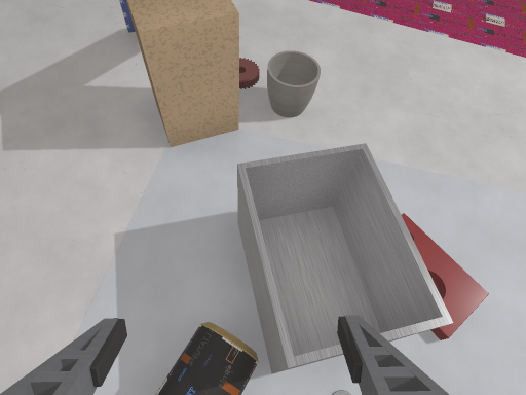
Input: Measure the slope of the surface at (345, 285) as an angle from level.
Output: 0 degrees
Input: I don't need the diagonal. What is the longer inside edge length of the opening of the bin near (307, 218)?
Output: 13.1cm
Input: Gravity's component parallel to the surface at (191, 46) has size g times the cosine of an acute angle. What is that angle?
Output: 0 degrees
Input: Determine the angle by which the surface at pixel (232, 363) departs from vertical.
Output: 65 degrees
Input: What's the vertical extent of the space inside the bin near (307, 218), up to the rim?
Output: 9.8cm
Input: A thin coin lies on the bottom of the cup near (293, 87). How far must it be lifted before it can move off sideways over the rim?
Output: 5.4cm
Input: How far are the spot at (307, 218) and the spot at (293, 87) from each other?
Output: 14.3cm
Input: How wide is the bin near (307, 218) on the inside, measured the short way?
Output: 9.6cm
